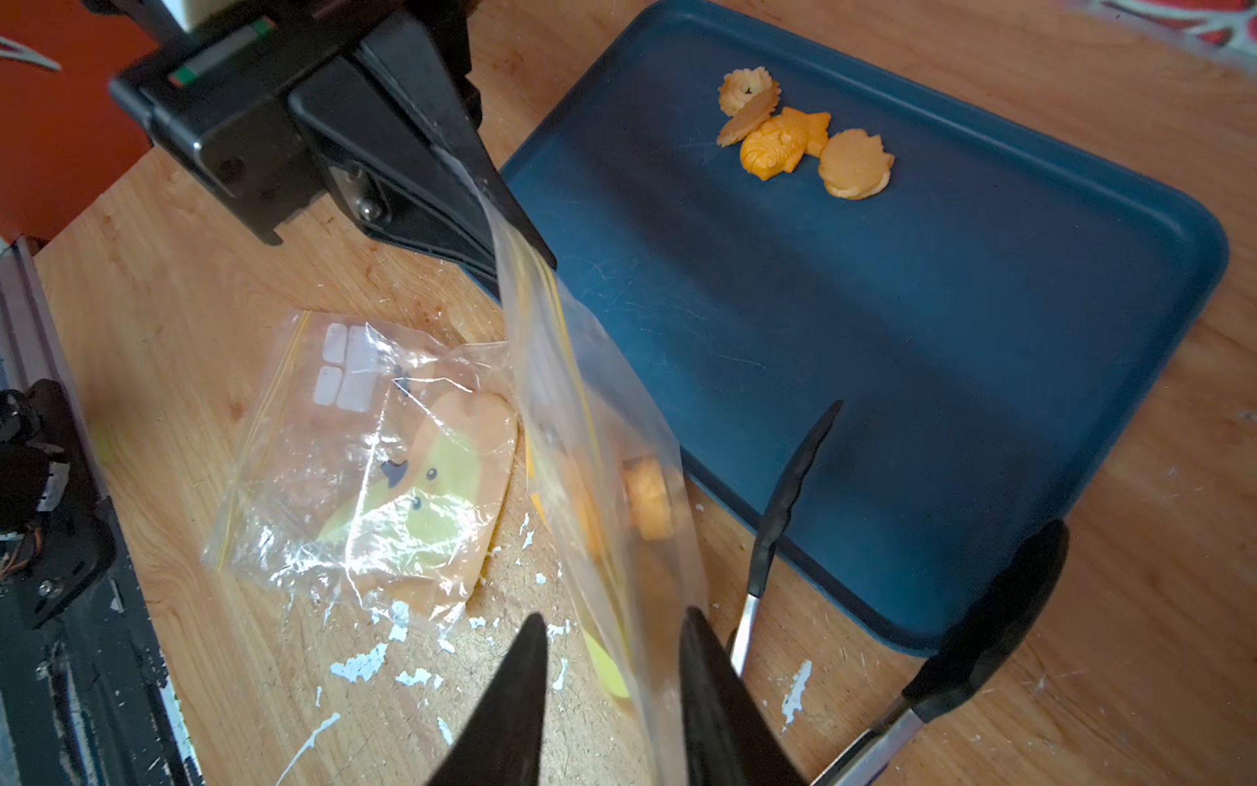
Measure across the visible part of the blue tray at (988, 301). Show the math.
Actual span ≈ 39.7 cm
Opposite edges: (609, 49), (1095, 470)
Span in pixels = √((1095 − 609)² + (470 − 49)²) = 643 px
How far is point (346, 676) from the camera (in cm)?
26.4
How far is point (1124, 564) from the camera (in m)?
0.203
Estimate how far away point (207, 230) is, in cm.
41.1
